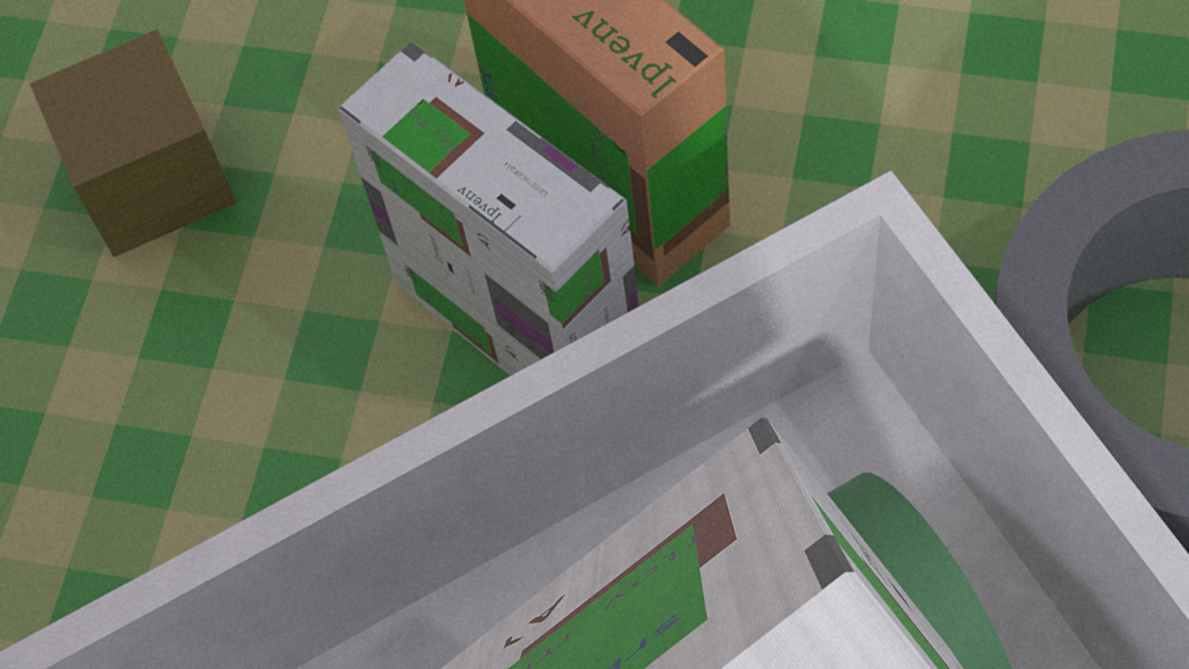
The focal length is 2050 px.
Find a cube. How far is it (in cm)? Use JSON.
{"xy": [133, 143], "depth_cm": 56.9}
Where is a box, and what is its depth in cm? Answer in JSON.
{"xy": [620, 108], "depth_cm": 51.1}
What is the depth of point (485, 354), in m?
0.573
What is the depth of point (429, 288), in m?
0.565
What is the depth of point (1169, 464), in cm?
49.1
